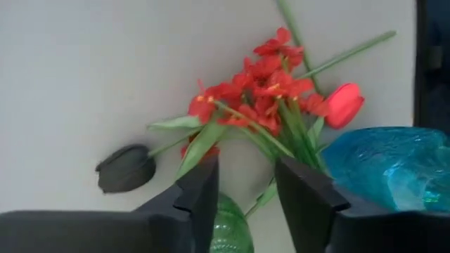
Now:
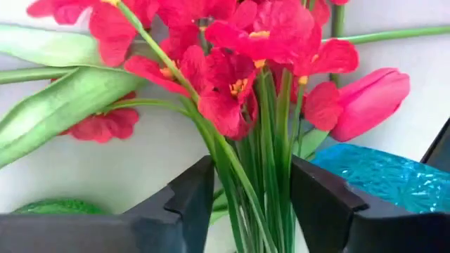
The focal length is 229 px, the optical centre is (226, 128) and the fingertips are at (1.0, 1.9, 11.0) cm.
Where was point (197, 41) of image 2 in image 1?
[242, 102]
